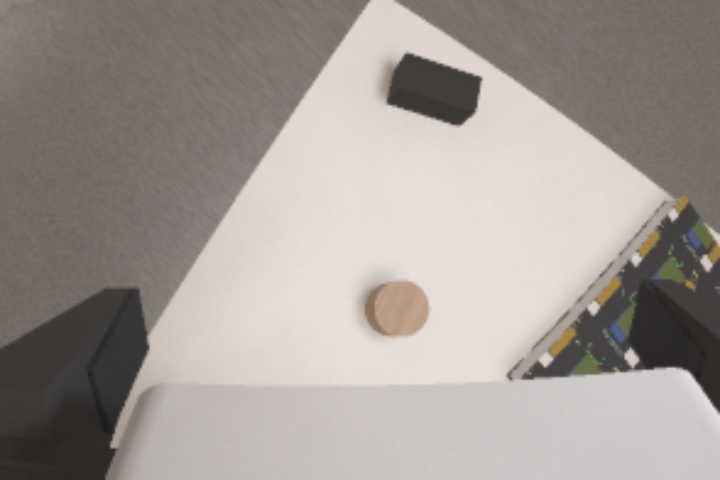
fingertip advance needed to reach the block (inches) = 13.3
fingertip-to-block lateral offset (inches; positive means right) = +2.1
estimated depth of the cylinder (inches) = 16.6
